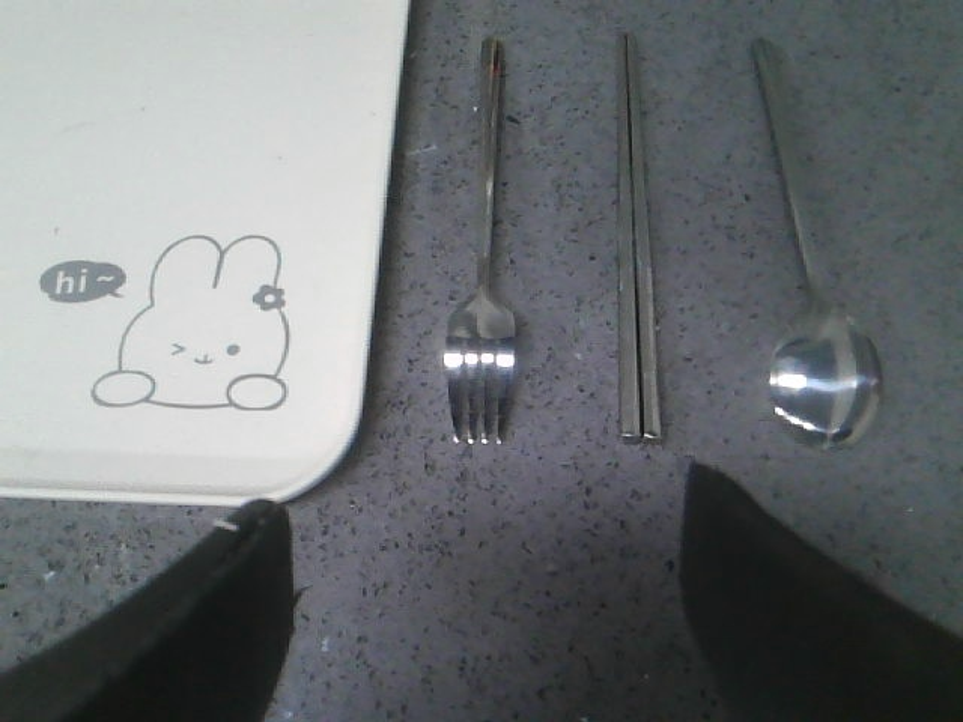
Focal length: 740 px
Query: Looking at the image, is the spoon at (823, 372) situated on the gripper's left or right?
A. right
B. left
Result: A.
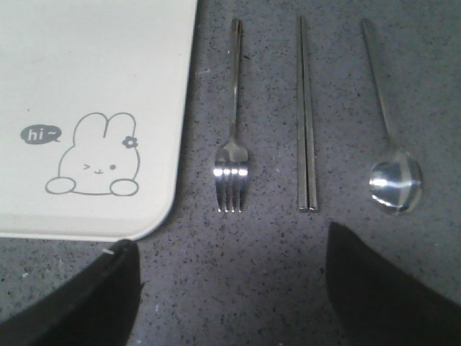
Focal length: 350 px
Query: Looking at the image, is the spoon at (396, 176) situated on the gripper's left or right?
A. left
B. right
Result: B.
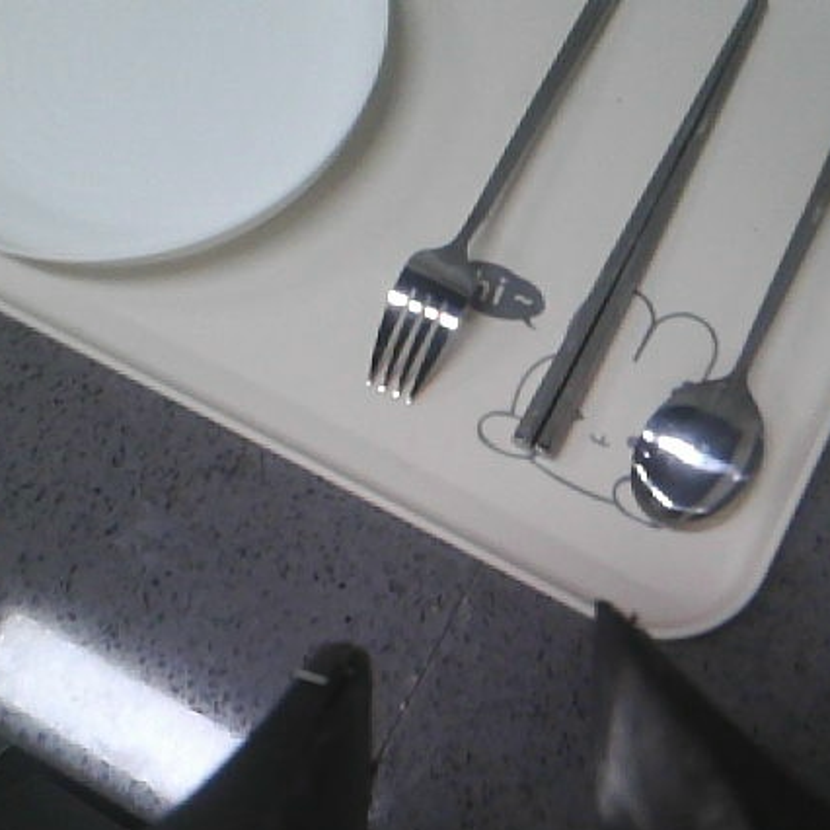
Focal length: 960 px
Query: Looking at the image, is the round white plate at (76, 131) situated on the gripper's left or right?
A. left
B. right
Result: A.
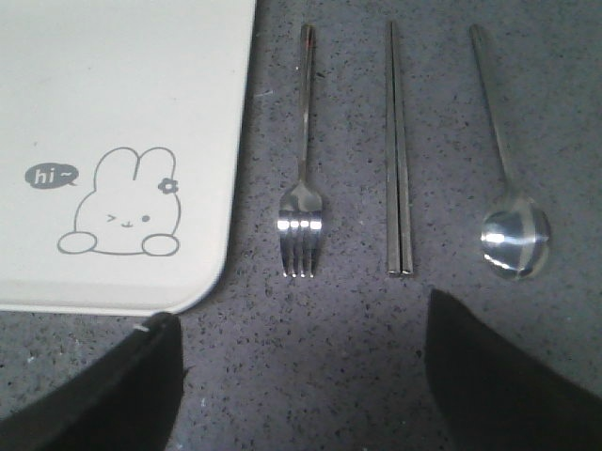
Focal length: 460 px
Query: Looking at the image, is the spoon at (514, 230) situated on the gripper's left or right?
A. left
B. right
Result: B.
